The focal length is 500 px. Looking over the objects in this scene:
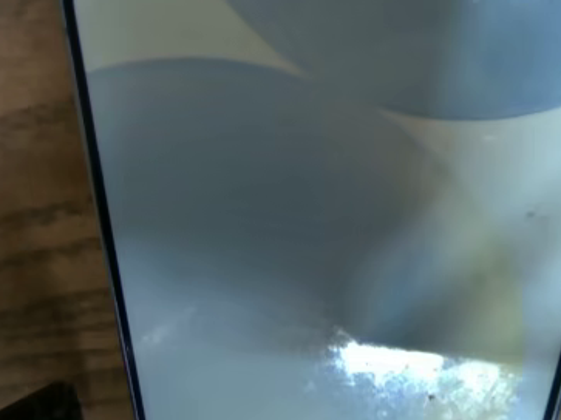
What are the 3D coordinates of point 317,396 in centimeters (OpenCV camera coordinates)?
(0.7, 3.3, 8.8)

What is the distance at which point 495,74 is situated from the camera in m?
0.065

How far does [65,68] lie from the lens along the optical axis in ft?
0.260

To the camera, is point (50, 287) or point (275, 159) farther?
point (50, 287)

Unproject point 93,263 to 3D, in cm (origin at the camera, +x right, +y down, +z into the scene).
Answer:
(-3.3, 1.0, 9.2)

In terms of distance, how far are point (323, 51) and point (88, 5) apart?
1.24 inches

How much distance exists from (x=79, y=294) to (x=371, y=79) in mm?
65

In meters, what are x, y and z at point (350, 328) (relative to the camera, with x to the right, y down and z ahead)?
(0.012, 0.020, 0.082)

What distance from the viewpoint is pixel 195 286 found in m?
0.083

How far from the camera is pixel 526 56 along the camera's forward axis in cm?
6.4

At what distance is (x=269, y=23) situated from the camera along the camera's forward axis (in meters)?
0.067

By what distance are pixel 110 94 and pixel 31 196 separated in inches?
1.06

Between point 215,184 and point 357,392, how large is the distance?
44 millimetres

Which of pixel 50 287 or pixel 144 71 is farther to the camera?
pixel 50 287

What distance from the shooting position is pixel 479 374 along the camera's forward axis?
82mm

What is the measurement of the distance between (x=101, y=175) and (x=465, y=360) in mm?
66

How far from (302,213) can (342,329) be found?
21 mm

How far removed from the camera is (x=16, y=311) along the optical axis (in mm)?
98

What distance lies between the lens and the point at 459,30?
64mm

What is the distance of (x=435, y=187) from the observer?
0.236ft
